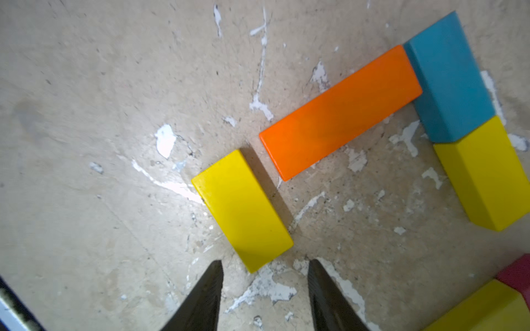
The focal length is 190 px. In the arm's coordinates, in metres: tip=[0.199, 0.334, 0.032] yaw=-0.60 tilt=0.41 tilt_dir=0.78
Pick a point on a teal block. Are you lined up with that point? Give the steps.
Teal block: at (447, 80)
Spot straight below the gripper: (263, 260)
Error right in the picture ≈ 0.100 m
Error up in the picture ≈ 0.094 m
Picture right, in the arm's axes = (cos(yaw), sin(yaw)) = (cos(-0.60), sin(-0.60)) = (0.825, -0.565)
Picture up, in the arm's axes = (-sin(yaw), cos(yaw)) = (0.565, 0.825)
Move = error right × picture right + error up × picture up = 0.100 × (0.825, -0.565) + 0.094 × (0.565, 0.825) = (0.136, 0.021) m
New position = tip + move = (0.199, 0.334) + (0.136, 0.021) = (0.335, 0.355) m
Length of the move = √(0.136² + 0.021²) = 0.138 m
Lined up (within 0.02 m)? 0.138 ≥ 0.02, so no
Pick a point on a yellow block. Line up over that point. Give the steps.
Yellow block: at (481, 171)
Spot straight below the gripper: (263, 260)
Error right in the picture ≈ 0.127 m
Error up in the picture ≈ 0.047 m
Picture right, in the arm's axes = (cos(yaw), sin(yaw)) = (cos(-0.60), sin(-0.60)) = (0.825, -0.565)
Picture up, in the arm's axes = (-sin(yaw), cos(yaw)) = (0.565, 0.825)
Move = error right × picture right + error up × picture up = 0.127 × (0.825, -0.565) + 0.047 × (0.565, 0.825) = (0.131, -0.033) m
New position = tip + move = (0.199, 0.334) + (0.131, -0.033) = (0.330, 0.301) m
Length of the move = √(0.131² + (-0.033)²) = 0.135 m
Lined up already (within 0.02 m)? 0.135 ≥ 0.02, so no
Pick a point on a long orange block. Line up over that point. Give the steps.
Long orange block: at (341, 111)
Spot straight below the gripper: (263, 260)
Error right in the picture ≈ 0.042 m
Error up in the picture ≈ 0.077 m
Picture right, in the arm's axes = (cos(yaw), sin(yaw)) = (cos(-0.60), sin(-0.60)) = (0.825, -0.565)
Picture up, in the arm's axes = (-sin(yaw), cos(yaw)) = (0.565, 0.825)
Move = error right × picture right + error up × picture up = 0.042 × (0.825, -0.565) + 0.077 × (0.565, 0.825) = (0.078, 0.040) m
New position = tip + move = (0.199, 0.334) + (0.078, 0.040) = (0.277, 0.374) m
Length of the move = √(0.078² + 0.040²) = 0.088 m
Lined up already (within 0.02 m)? 0.088 ≥ 0.02, so no
